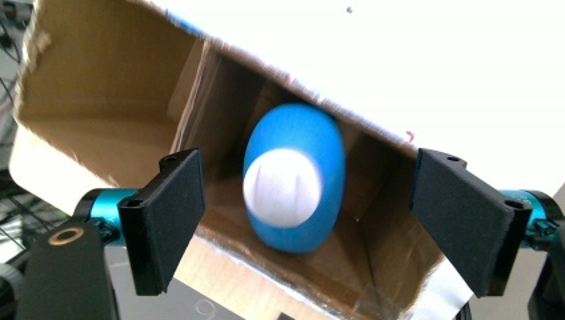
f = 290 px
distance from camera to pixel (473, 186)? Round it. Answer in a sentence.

The camera is 0.08 meters from pixel (473, 186).

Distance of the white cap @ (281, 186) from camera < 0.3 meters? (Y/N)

Y

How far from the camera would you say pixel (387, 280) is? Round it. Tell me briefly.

Close to 0.19 meters.

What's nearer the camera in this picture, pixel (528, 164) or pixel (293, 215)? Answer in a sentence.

Pixel (293, 215) is closer.

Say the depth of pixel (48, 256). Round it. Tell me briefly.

Around 0.06 meters.

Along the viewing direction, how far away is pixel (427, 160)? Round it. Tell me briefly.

Close to 0.10 meters.

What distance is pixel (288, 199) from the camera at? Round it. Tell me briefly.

0.13 meters from the camera.

